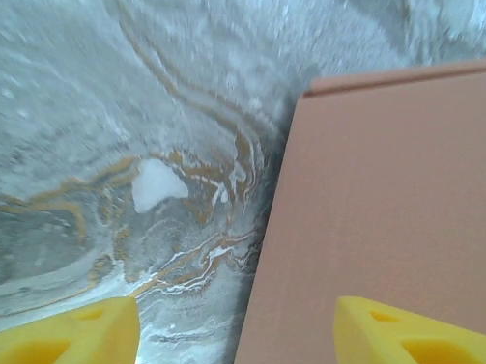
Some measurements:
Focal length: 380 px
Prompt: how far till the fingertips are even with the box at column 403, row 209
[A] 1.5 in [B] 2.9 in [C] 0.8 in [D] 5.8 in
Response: A

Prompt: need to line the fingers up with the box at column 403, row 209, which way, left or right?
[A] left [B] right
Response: B

